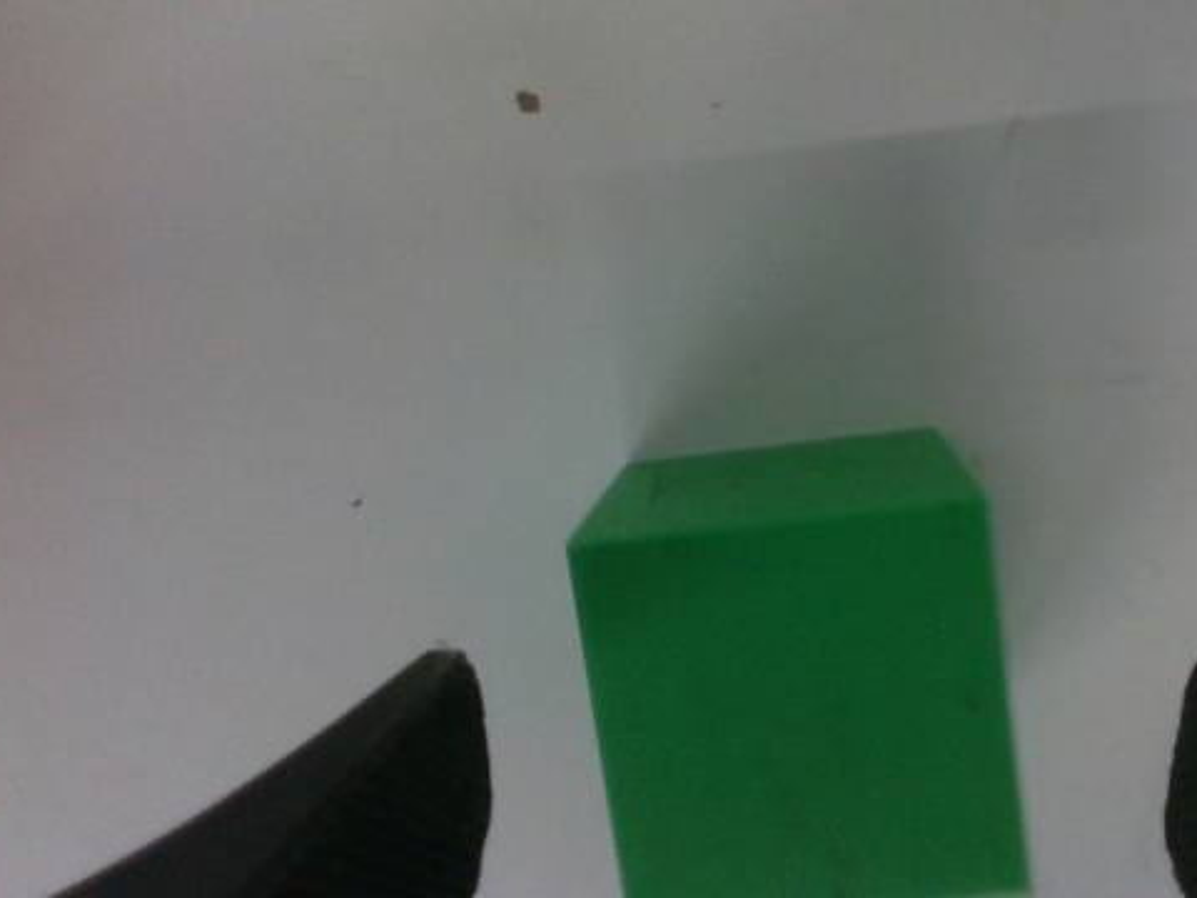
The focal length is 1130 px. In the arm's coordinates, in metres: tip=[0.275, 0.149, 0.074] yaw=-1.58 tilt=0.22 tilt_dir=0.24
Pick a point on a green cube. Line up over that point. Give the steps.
Green cube: at (784, 564)
Going straight down, the gripper lands at: (829, 703)
Error right in the image ≈ -0.005 m
Error up in the image ≈ 0.016 m
Image right, in the arm's axes = (cos(yaw), sin(yaw)) = (cos(-1.58), sin(-1.58)) = (-0.009, -1.000)
Image up, in the arm's axes = (-sin(yaw), cos(yaw)) = (1.000, -0.009)
Move = error right × image right + error up × image up = -0.005 × (-0.009, -1.000) + 0.016 × (1.000, -0.009) = (0.016, 0.005) m
New position = tip + move = (0.275, 0.149) + (0.016, 0.005) = (0.291, 0.154) m
Distance to move = √(0.016² + 0.005²) = 0.017 m
Lined up before the move (within 0.02 m)? 0.017 < 0.02, so yes
